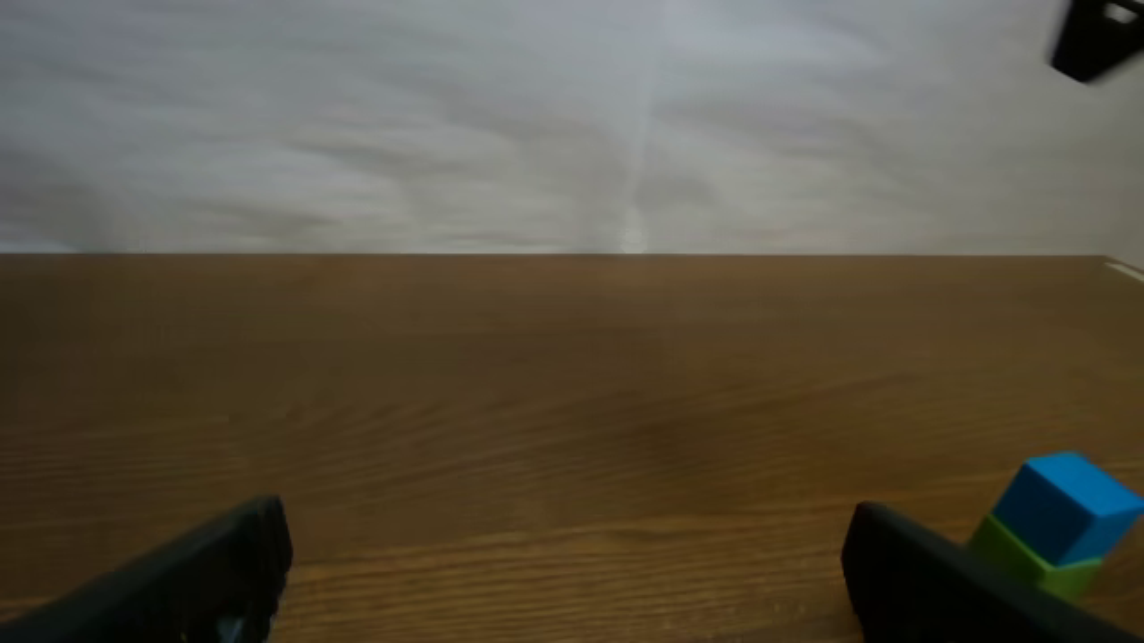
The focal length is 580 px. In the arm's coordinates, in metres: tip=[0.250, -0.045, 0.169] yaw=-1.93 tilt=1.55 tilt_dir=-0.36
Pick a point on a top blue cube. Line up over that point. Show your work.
Top blue cube: pixel (1073, 506)
Spot straight below the gripper: below the picture
Offset right in the picture ≈ 0.184 m
Offset up in the picture ≈ 0.094 m
Picture right, in the arm's axes = (cos(yaw), sin(yaw)) = (cos(-1.93), sin(-1.93)) = (-0.352, -0.936)
Picture up, in the arm's axes = (-sin(yaw), cos(yaw)) = (0.936, -0.352)
Move = offset right × picture right + offset up × picture up = 0.184 × (-0.352, -0.936) + 0.094 × (0.936, -0.352) = (0.023, -0.205) m
Goal = tip + move = (0.250, -0.045) + (0.023, -0.205) = (0.273, -0.250) m
Length of the move = √(0.023² + (-0.205)²) = 0.206 m
Lined up already (within 0.02 m)? 0.206 ≥ 0.02, so no
